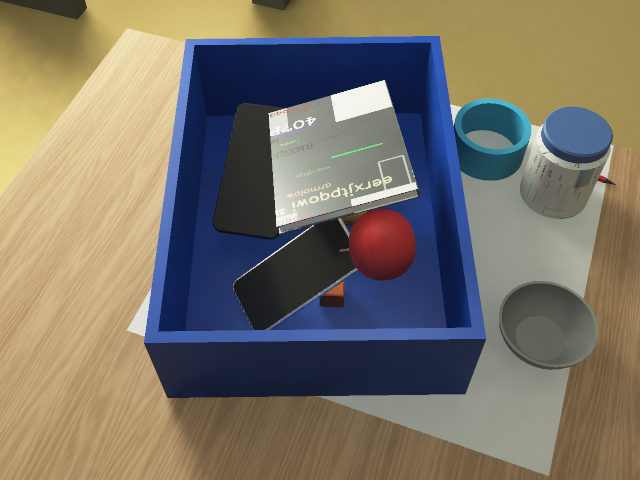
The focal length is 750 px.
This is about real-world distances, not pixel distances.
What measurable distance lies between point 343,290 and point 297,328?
0.063 metres

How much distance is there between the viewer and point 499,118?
0.939 metres

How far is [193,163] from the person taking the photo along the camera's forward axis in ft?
2.831

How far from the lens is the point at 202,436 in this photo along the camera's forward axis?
0.732 m

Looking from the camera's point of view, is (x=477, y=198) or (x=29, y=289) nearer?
(x=29, y=289)

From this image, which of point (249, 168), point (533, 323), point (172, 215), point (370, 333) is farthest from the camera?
point (249, 168)

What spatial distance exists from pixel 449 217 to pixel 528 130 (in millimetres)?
202

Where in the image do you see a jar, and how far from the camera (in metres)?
(566, 162), 0.802 metres

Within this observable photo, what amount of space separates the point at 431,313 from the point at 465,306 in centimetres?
11.6

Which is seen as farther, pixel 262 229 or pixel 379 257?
pixel 262 229

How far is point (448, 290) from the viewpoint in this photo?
782mm

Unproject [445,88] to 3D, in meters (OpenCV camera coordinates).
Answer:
(0.140, -0.169, 0.836)

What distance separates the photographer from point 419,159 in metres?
0.931

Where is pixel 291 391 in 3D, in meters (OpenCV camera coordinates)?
(-0.028, 0.150, 0.745)

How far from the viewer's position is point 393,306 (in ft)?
2.660

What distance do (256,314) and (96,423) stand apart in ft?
0.628

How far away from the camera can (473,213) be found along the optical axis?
0.886 metres

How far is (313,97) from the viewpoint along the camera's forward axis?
95.1cm
